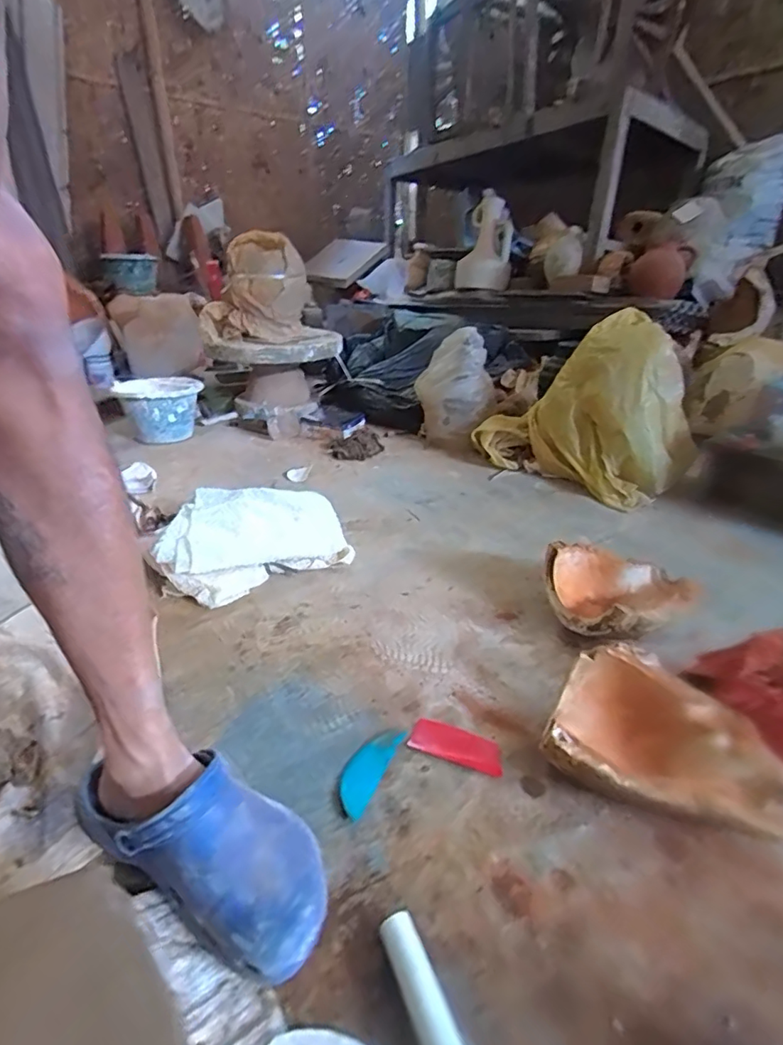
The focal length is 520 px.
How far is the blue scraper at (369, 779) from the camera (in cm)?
58.4
